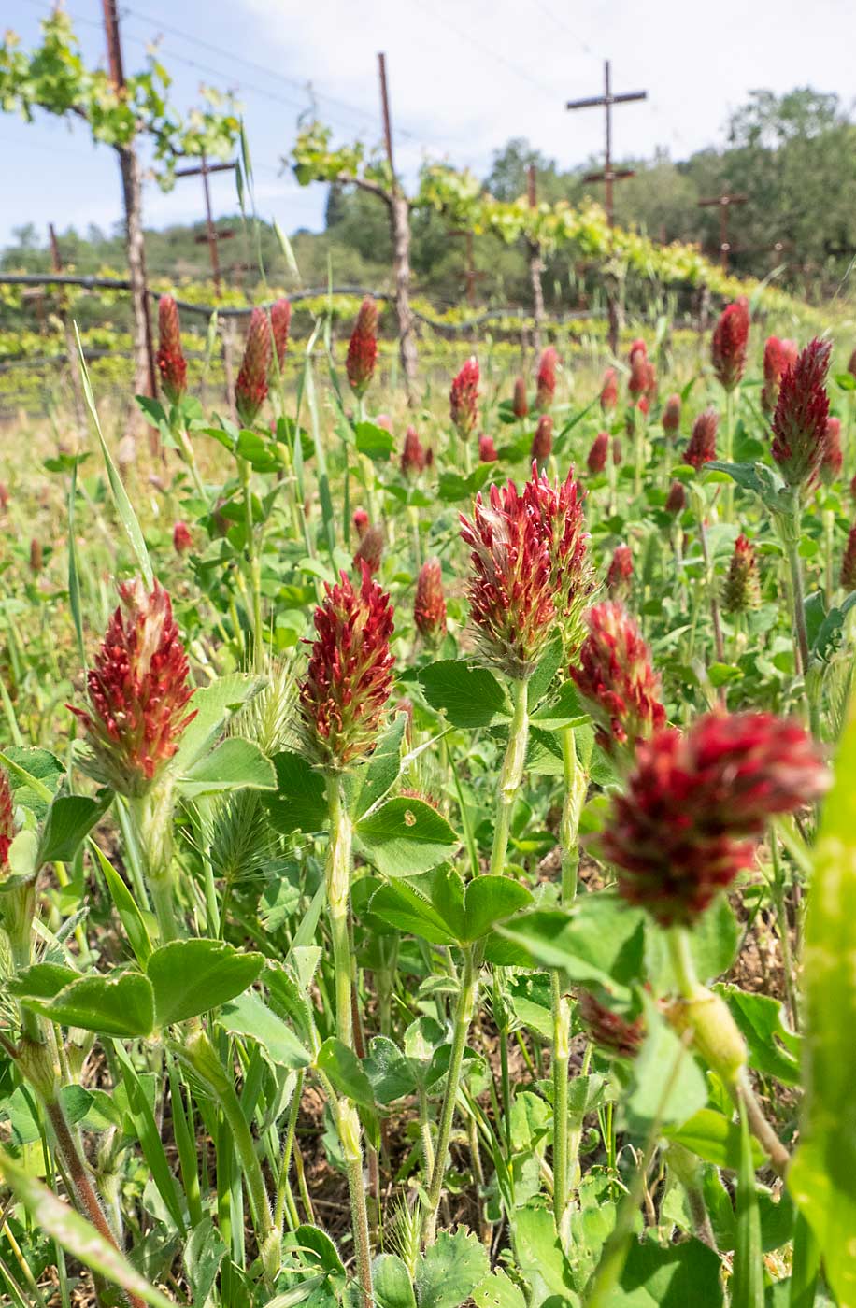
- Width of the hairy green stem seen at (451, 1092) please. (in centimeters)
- 0.4 cm
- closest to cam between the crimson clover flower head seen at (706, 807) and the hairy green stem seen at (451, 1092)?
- the crimson clover flower head
